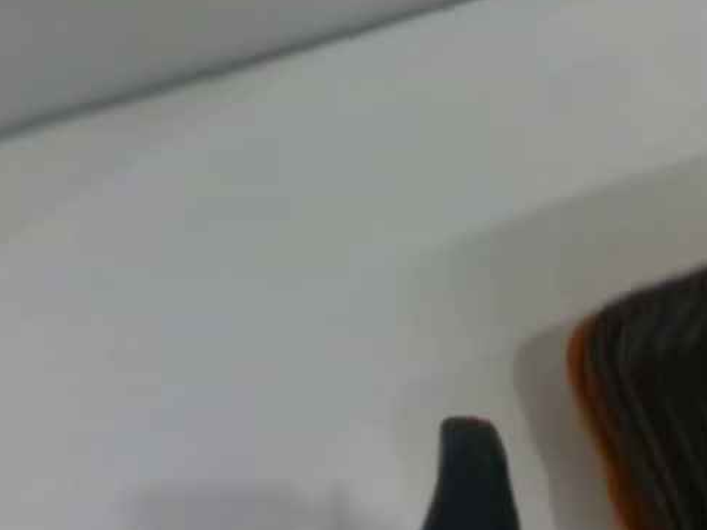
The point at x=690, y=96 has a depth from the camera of 684 mm.
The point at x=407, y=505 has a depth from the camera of 586 mm.
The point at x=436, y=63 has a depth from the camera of 682 mm.
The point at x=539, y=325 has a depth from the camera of 625 mm.
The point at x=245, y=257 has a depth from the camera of 629 mm.
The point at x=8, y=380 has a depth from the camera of 597 mm.
